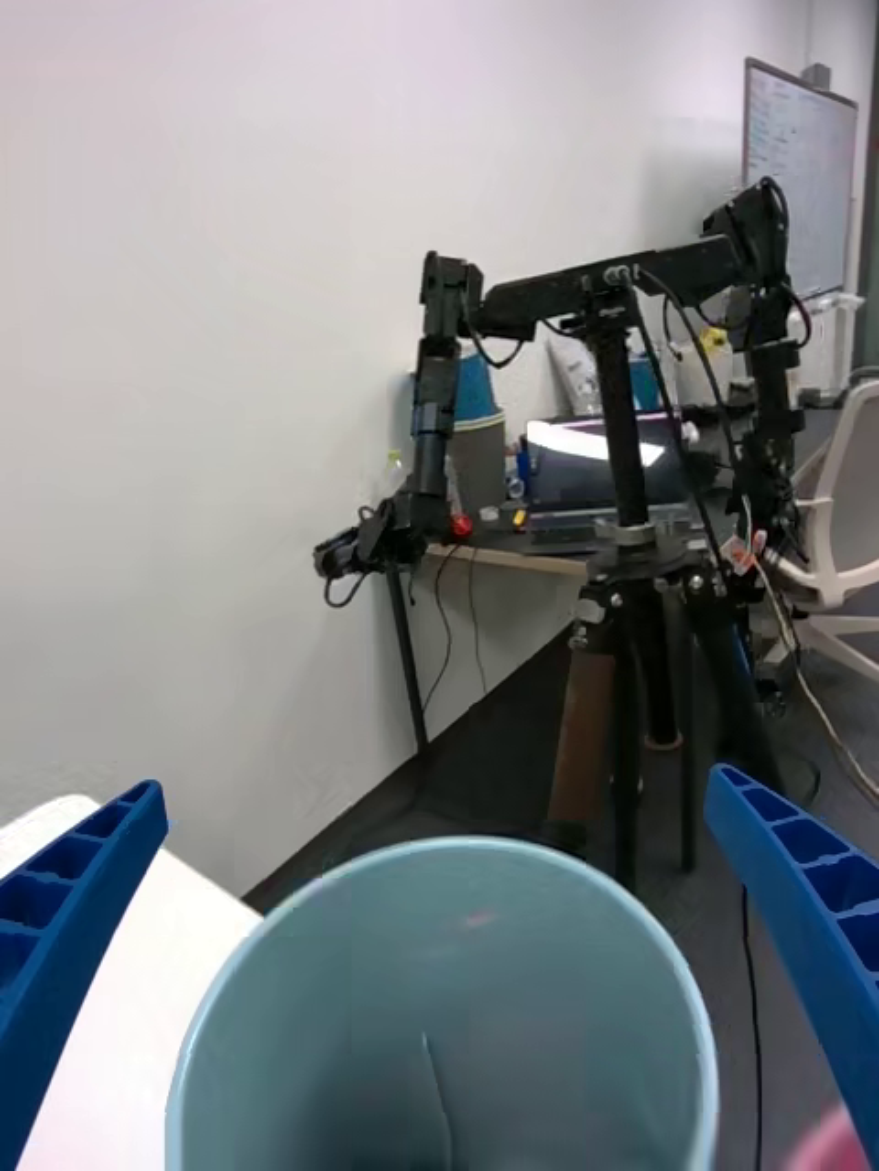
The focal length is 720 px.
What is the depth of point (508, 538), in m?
1.645
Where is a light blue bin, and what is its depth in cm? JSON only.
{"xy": [444, 1001], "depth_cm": 31.0}
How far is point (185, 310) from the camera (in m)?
1.315
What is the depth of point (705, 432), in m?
2.303
